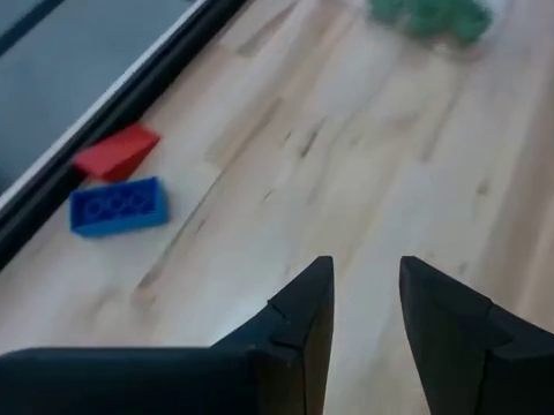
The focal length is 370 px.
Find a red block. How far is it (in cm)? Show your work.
Position in the image: (111, 159)
Edges: (88, 173), (158, 136)
Size in pixels = sqrt((158 - 88)^2 + (173 - 136)^2) = 79 px
Actual size ≈ 6.5 cm
Depth = focal length * actual size / size in pixels = 370 * 6.5 / 79 = 30.4 cm
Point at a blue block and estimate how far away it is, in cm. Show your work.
Position in the image: (118, 208)
Edges: (113, 185), (121, 231)
Size in pixels = sqrt((121 - 113)^2 + (231 - 185)^2) = 47 px
Actual size ≈ 3.7 cm
Depth = focal length * actual size / size in pixels = 370 * 3.7 / 47 = 29.1 cm
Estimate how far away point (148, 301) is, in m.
0.27
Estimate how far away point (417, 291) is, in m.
0.09
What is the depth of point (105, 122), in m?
0.31
